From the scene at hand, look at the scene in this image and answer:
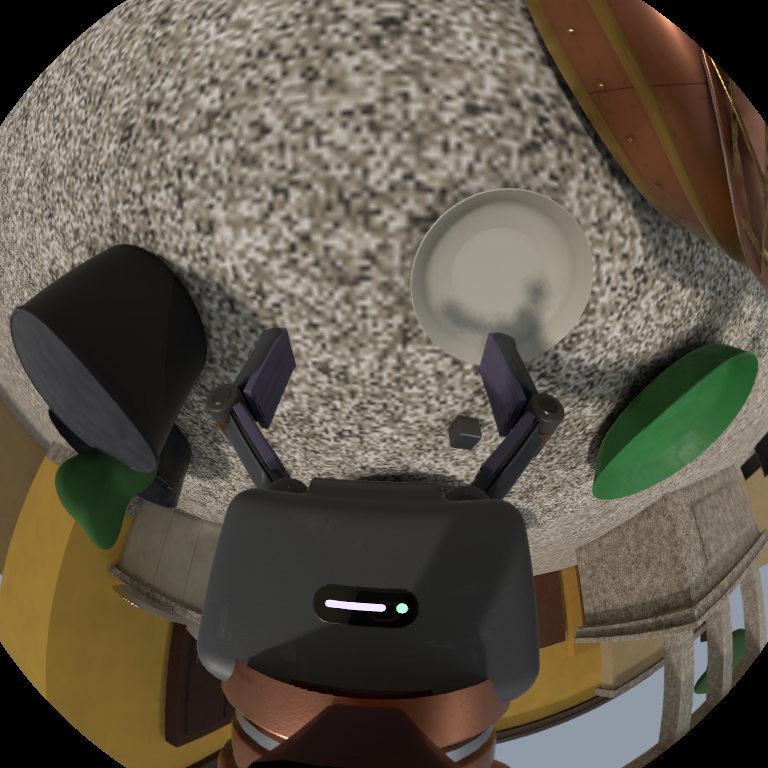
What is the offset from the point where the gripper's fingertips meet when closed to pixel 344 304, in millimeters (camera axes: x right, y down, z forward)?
(-57, -93, 241)

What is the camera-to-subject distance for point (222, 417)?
9.1cm

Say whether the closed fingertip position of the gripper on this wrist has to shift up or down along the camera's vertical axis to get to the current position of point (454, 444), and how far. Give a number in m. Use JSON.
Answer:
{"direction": "down", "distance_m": 0.135}

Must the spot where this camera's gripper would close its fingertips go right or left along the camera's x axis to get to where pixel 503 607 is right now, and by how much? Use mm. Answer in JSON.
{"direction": "right", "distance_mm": 21}

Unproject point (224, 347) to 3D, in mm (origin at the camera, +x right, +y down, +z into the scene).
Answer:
(-282, -64, 434)

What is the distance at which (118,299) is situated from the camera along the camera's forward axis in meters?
0.231

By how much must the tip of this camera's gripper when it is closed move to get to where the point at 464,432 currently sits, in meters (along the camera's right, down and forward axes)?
(0.148, 0.108, 0.363)

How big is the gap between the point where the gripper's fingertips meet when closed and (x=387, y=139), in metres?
0.262

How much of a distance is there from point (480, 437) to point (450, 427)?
68mm

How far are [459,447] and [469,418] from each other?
0.198 ft

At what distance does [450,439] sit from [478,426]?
61 millimetres

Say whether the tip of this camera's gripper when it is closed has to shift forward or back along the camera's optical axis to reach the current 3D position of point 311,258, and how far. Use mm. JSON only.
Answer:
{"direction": "forward", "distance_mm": 193}

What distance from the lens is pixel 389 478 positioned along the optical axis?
733 mm

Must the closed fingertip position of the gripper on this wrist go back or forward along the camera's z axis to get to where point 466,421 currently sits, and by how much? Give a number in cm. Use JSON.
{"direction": "forward", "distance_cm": 38.4}

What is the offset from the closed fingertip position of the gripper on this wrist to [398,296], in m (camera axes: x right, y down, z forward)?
(0.018, -0.100, 0.229)

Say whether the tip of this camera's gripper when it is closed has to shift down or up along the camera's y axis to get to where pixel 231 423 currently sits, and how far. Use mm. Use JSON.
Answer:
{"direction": "down", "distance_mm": 33}

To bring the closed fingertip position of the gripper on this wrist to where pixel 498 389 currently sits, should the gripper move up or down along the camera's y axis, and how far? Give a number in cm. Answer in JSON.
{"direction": "down", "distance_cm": 2.0}

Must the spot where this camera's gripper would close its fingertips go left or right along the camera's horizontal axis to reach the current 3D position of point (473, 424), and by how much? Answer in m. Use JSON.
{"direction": "right", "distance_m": 0.172}

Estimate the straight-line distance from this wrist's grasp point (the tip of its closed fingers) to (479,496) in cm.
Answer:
8.7

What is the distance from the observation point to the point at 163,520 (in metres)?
1.363
